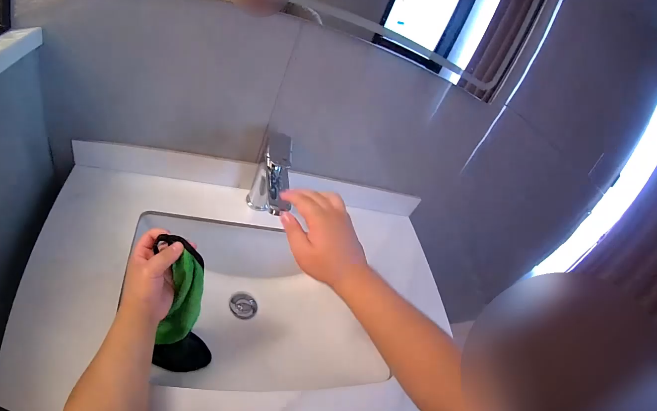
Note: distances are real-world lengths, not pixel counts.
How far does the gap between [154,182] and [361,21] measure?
18.68 inches

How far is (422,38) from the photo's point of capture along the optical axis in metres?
2.097

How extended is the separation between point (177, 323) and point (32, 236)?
294 mm

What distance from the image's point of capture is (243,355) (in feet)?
1.493

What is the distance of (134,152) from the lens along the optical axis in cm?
48.3

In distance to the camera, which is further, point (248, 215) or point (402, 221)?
point (402, 221)

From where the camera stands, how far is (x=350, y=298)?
1.136 feet

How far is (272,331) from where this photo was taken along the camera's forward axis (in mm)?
520

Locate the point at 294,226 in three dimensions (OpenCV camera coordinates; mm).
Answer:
(-41, 26, 371)

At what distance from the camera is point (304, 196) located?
0.387 metres

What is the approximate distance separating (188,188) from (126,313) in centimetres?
31.0

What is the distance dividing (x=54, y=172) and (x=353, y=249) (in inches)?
21.46

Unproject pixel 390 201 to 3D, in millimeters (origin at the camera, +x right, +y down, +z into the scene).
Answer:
(154, -9, 743)

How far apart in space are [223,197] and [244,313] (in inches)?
9.39

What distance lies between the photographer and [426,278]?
632mm

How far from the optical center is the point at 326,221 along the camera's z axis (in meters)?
0.373

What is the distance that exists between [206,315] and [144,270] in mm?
260

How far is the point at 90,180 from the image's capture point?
0.461 m

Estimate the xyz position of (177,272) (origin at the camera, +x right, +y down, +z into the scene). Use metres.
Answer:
(-0.200, 0.091, 0.367)
